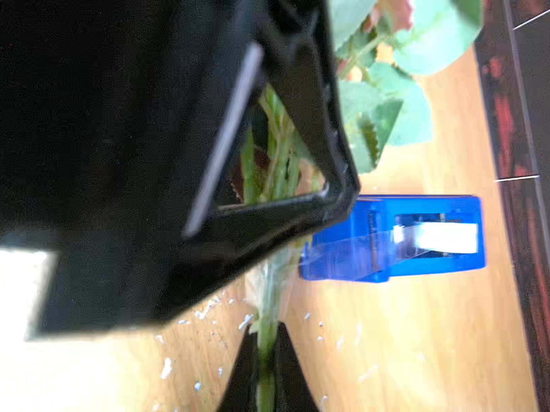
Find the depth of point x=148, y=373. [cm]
12.6
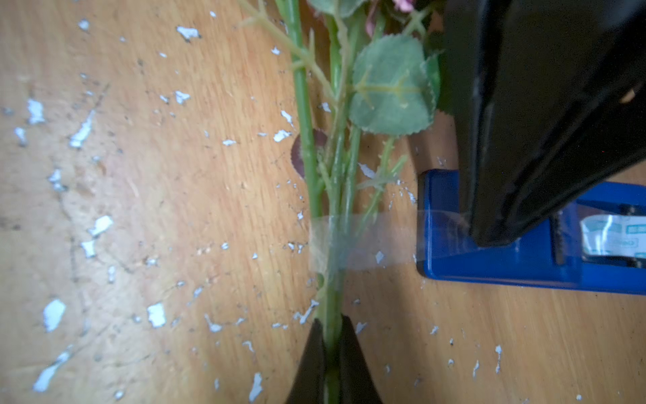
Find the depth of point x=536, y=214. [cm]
8.1
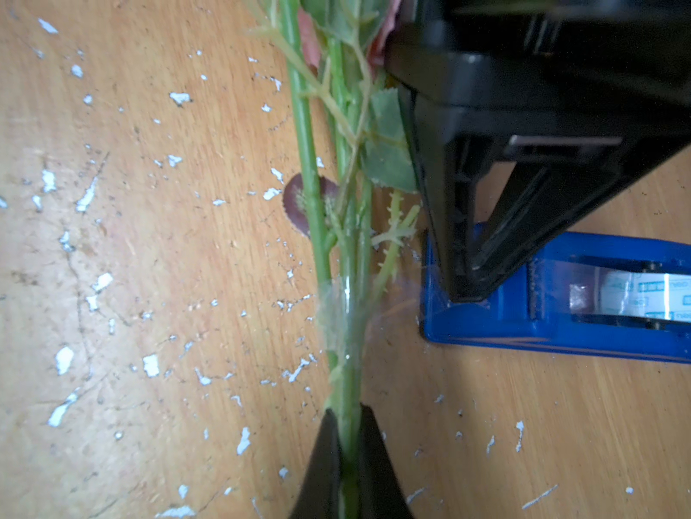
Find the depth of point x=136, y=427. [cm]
11.7
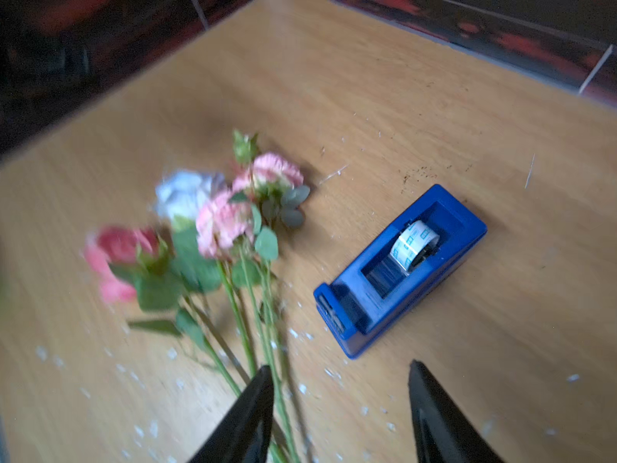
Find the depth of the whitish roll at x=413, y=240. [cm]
19.4
